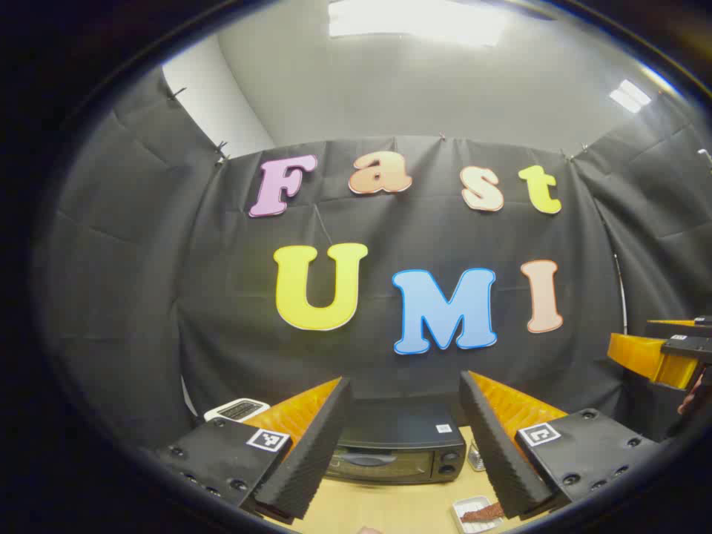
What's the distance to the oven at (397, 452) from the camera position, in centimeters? 34.2 centimeters
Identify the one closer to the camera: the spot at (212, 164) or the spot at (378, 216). the spot at (378, 216)
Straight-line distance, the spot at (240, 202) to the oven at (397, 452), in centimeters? 119.7 centimeters
